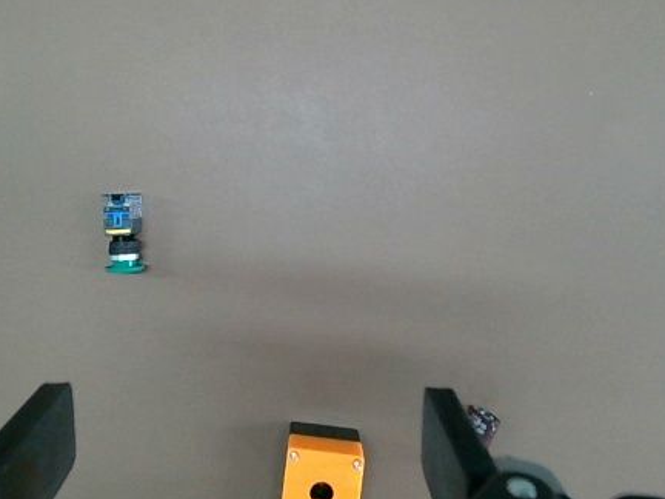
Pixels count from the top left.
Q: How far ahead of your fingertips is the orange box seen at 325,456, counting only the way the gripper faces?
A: 35.9 cm.
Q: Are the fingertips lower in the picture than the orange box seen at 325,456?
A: No.
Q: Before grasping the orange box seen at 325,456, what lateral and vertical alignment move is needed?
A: 4.4 cm right, 23.4 cm down.
